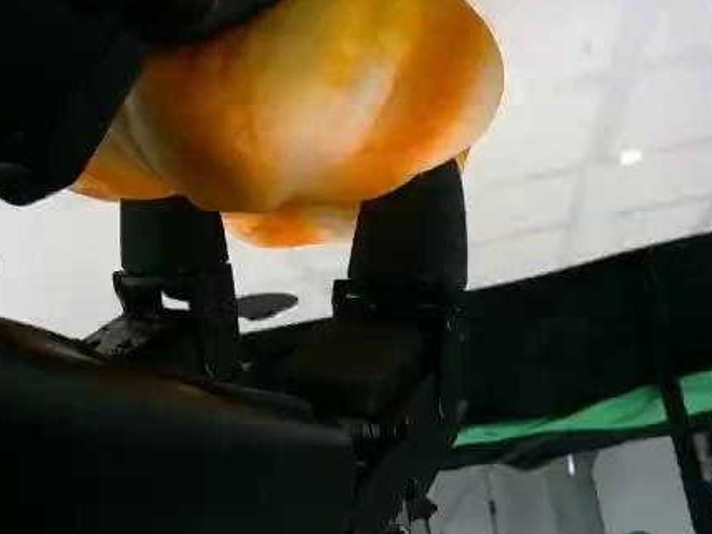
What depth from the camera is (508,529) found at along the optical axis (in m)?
1.711

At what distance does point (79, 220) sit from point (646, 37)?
249mm

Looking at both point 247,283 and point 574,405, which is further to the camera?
point 574,405

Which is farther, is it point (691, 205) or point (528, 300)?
point (528, 300)

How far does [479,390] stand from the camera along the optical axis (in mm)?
798

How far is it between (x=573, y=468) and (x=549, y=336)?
3.308ft

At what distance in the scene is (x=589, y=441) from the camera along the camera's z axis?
1.084 m

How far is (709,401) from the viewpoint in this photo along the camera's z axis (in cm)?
82.7

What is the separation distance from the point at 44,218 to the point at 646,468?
1.679m

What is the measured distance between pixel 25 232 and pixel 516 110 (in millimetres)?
229

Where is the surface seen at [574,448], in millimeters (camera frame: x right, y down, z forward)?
(371, 309, 1097)

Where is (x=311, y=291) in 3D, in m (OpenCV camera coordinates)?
(-0.031, 0.018, 0.460)

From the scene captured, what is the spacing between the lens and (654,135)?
296 millimetres

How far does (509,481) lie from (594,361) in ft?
3.506

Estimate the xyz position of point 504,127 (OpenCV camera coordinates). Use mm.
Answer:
(62, -58, 269)

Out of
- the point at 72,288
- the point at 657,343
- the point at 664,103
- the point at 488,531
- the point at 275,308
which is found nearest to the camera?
the point at 664,103

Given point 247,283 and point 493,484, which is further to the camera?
point 493,484

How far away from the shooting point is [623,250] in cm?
46.6

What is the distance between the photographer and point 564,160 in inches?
12.23

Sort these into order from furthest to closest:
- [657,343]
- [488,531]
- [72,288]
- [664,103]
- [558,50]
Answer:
[488,531]
[657,343]
[72,288]
[664,103]
[558,50]

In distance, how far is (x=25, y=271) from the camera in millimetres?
354

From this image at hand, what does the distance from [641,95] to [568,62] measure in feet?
0.162

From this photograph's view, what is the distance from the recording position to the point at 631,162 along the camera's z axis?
32.1 centimetres
